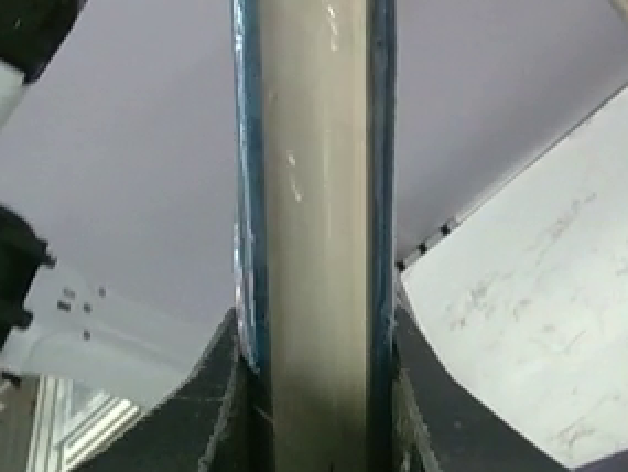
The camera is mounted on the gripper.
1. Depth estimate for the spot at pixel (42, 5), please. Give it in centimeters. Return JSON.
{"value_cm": 34.9}
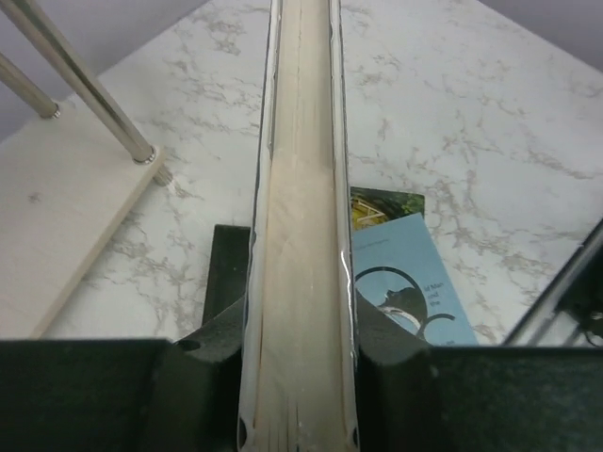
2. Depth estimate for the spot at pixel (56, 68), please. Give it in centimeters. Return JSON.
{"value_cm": 32.0}
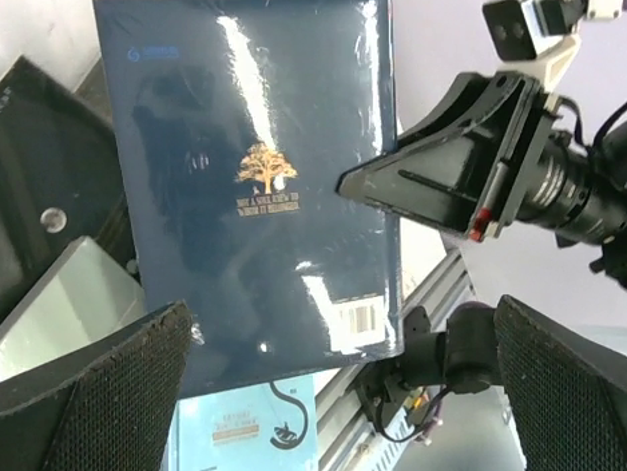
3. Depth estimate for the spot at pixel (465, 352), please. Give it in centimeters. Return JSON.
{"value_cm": 55.2}
